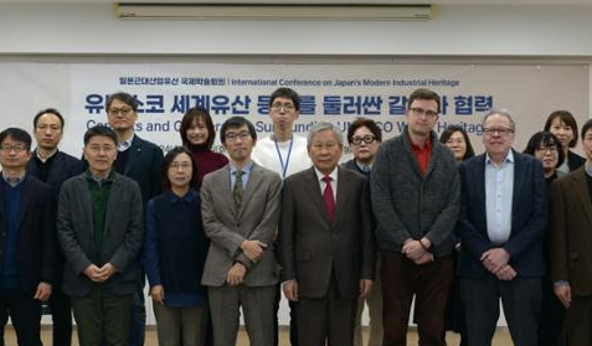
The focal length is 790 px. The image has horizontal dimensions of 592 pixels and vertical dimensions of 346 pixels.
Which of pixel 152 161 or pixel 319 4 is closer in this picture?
pixel 152 161

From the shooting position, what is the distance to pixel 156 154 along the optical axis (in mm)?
4815

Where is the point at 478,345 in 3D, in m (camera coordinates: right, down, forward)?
(0.97, 0.92, 4.23)

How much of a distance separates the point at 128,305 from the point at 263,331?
2.48 feet

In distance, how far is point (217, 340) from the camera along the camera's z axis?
13.9ft

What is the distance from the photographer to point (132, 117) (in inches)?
186

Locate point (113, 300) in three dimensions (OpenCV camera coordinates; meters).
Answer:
(-0.98, 0.69, 4.24)

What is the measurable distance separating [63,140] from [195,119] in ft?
8.43

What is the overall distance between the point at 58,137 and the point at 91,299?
42.3 inches

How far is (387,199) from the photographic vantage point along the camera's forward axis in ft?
13.3

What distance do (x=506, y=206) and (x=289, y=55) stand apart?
303 centimetres

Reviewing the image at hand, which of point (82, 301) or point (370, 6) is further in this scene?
point (370, 6)

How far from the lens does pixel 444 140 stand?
5.14m

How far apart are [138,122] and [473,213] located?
350 centimetres

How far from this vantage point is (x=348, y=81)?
682 cm

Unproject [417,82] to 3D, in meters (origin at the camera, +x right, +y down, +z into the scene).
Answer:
(1.03, -0.77, 6.82)

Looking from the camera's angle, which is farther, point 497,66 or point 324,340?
point 497,66

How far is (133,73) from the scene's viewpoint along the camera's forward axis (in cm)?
675

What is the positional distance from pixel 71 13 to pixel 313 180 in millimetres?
3368

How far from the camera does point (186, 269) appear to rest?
13.9 ft

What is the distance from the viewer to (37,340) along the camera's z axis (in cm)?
426
